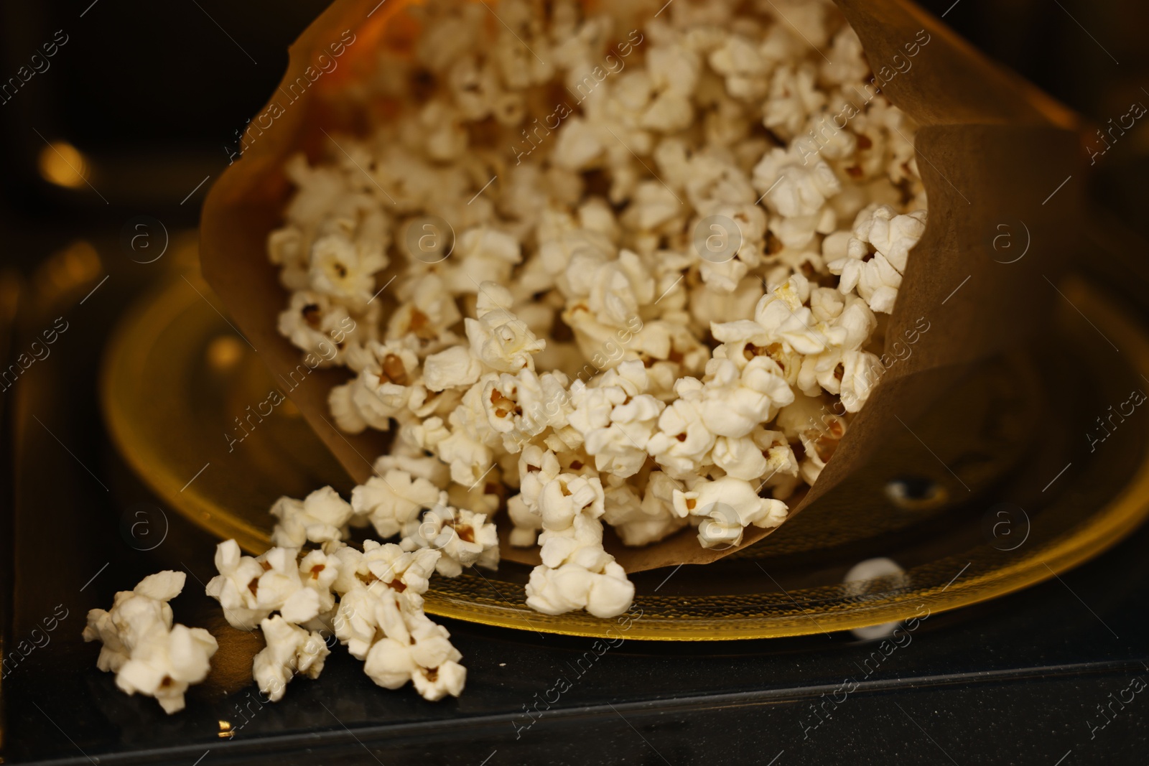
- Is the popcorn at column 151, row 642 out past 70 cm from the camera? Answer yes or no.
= No.
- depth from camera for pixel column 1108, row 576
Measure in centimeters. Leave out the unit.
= 39.1
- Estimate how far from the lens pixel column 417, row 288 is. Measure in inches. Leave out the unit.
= 16.8
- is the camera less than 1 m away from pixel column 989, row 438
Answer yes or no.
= Yes.
